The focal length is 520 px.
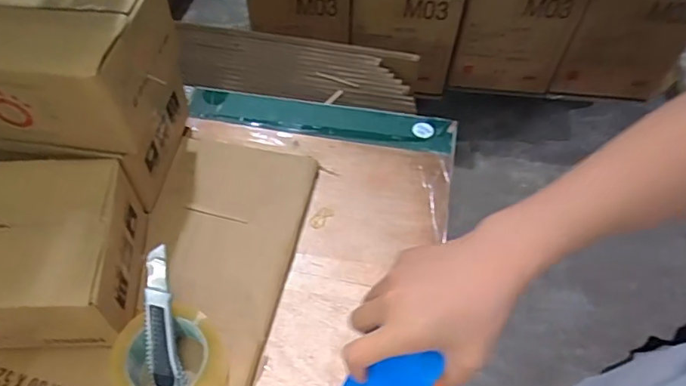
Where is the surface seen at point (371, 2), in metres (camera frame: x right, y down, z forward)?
(0.069, -0.489, 1.366)

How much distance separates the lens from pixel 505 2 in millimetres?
1361

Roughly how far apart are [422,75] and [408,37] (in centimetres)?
14.5

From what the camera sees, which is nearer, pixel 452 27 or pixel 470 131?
pixel 452 27

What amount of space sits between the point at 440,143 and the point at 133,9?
44.2 cm

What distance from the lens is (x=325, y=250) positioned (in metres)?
0.643

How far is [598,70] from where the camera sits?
1519 millimetres

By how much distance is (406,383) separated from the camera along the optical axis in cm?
37.1

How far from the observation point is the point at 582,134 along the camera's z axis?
5.797ft

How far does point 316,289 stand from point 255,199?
0.147 meters

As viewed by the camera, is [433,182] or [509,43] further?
[509,43]

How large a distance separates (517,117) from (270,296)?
134.5 cm

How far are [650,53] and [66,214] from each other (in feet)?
4.942

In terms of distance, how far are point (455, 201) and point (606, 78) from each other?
52.4 centimetres

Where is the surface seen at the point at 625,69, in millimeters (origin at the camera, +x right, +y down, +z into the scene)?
(762, -334, 1521)

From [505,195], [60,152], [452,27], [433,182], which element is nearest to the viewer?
[60,152]

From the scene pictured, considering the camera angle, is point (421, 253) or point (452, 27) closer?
point (421, 253)

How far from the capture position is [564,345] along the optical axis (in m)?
1.362

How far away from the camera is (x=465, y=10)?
137.1 cm

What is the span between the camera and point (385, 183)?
2.300 ft

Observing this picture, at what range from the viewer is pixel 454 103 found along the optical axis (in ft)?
5.338

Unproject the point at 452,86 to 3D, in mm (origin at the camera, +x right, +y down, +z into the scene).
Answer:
(314, -311, 1575)

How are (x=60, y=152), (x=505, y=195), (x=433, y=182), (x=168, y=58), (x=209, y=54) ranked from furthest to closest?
(x=505, y=195) > (x=209, y=54) > (x=433, y=182) > (x=168, y=58) > (x=60, y=152)
